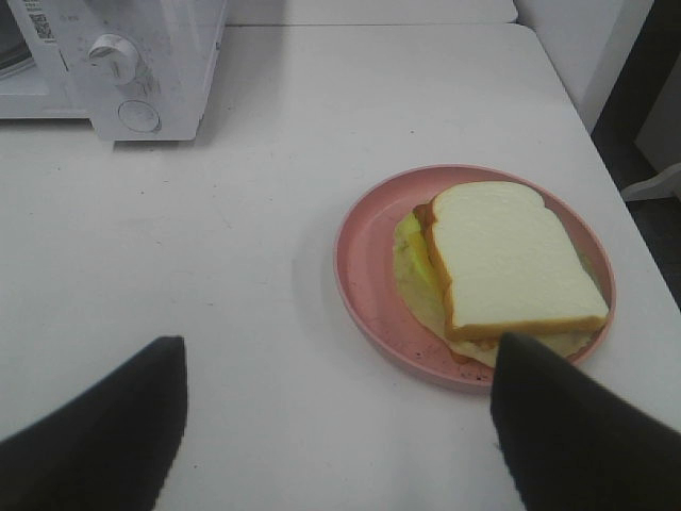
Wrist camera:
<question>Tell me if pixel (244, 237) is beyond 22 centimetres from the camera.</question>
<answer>yes</answer>
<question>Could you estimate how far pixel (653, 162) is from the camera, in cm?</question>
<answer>146.6 centimetres.</answer>
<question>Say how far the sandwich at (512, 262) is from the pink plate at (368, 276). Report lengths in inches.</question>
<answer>Around 4.3 inches, point to point.</answer>
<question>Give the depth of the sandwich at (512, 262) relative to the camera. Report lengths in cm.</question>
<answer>It's roughly 37.8 centimetres from the lens.</answer>
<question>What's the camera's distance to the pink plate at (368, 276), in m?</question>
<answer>0.424 metres from the camera.</answer>
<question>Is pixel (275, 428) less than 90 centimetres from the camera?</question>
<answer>yes</answer>
